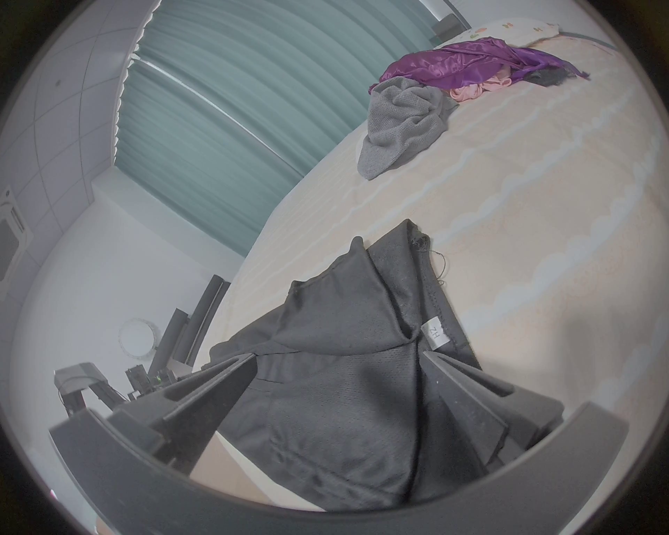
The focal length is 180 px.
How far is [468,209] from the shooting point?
0.133 metres

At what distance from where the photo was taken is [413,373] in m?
0.096

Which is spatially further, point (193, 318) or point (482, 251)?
point (193, 318)

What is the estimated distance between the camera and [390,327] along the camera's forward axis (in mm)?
118

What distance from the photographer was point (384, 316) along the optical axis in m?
0.128

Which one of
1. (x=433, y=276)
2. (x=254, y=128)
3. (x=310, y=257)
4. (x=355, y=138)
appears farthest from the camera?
(x=254, y=128)

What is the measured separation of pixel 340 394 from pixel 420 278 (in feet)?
0.363

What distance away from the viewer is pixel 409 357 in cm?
10.3

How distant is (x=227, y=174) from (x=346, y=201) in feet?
6.138

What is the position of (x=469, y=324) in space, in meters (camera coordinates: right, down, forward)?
(0.085, 0.036, 0.094)

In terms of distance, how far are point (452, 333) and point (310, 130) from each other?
161.1 cm

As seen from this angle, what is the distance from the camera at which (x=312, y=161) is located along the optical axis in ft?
4.637

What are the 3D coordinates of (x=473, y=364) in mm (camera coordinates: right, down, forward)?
(80, 55, 79)

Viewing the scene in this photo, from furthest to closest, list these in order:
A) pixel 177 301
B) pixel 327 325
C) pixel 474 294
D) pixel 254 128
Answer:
pixel 177 301, pixel 254 128, pixel 327 325, pixel 474 294

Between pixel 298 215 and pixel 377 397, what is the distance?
576 mm

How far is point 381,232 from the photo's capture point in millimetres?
209

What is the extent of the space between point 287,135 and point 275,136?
0.356ft

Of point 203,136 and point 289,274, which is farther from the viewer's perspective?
point 203,136

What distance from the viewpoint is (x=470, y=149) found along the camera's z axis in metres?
0.158

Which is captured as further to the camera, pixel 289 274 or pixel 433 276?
pixel 289 274

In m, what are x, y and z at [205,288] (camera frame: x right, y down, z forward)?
(-1.689, 0.277, 2.055)

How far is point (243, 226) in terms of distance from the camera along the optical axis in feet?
6.946

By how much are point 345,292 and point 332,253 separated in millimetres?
95
